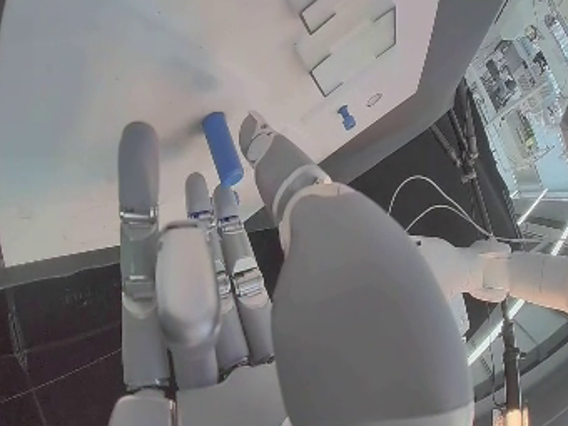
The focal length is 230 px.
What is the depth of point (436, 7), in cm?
14.3
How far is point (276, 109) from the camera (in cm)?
18.4
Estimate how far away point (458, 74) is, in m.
0.326
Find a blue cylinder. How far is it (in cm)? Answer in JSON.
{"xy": [224, 152], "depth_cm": 13.1}
